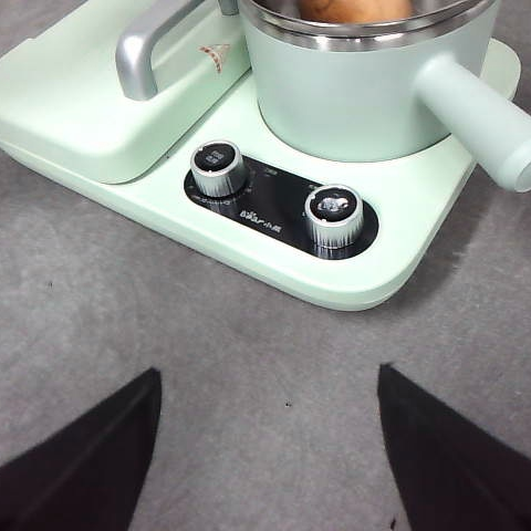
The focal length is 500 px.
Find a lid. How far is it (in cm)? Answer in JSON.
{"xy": [436, 17], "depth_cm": 24.8}
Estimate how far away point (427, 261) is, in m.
0.334
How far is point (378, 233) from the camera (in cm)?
28.7
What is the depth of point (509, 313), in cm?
30.5
